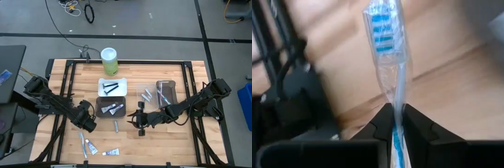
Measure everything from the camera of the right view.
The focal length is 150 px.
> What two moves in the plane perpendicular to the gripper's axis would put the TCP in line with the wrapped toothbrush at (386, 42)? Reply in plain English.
You'd go 8 mm left and 48 mm up.
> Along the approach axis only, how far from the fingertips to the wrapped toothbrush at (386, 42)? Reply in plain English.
16 mm along the approach axis.
